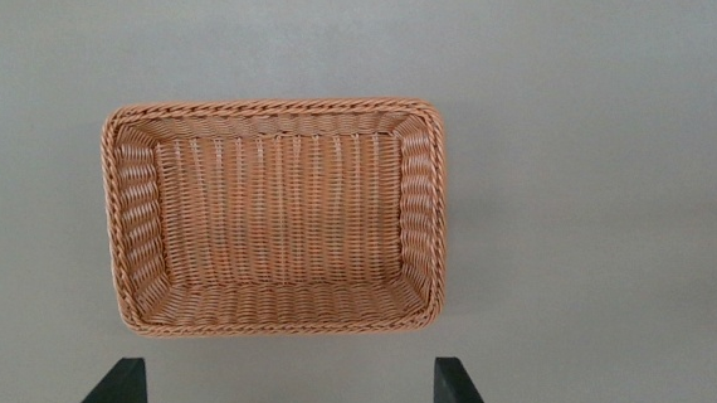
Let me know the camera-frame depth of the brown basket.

55.0 cm

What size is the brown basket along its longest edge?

33.7 cm

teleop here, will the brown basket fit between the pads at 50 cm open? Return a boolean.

true

